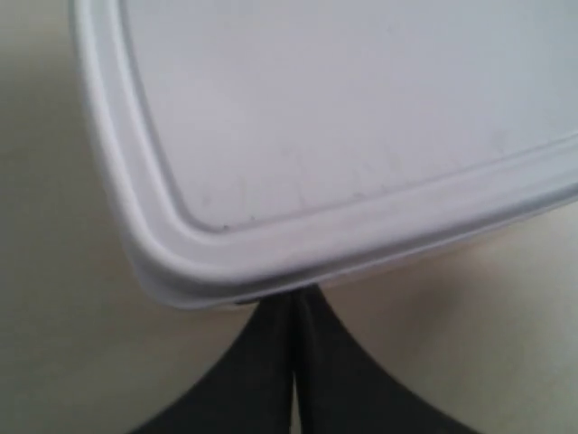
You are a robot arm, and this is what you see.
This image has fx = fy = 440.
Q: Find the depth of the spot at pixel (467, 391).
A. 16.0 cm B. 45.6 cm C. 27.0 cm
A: A. 16.0 cm
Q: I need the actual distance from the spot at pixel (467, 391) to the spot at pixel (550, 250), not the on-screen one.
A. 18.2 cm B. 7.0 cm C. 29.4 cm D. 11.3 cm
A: B. 7.0 cm
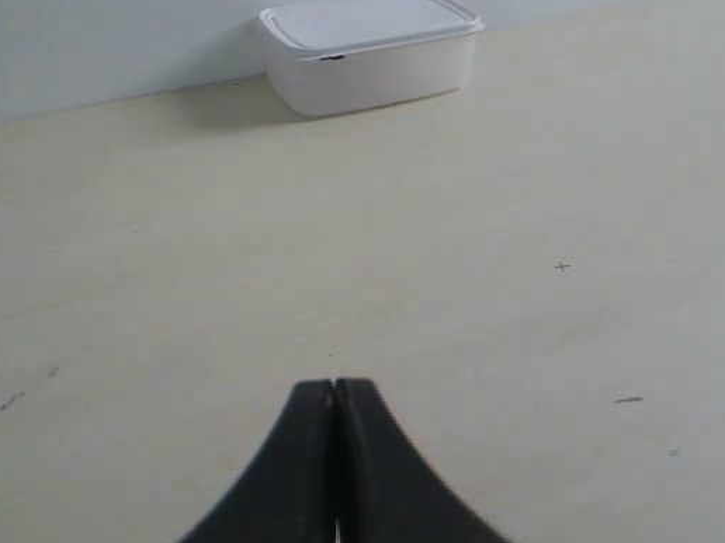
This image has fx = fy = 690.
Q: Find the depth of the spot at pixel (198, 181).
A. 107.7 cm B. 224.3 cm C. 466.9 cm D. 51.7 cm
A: D. 51.7 cm
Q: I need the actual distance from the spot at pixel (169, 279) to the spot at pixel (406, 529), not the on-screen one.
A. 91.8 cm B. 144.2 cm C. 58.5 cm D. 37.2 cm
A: D. 37.2 cm
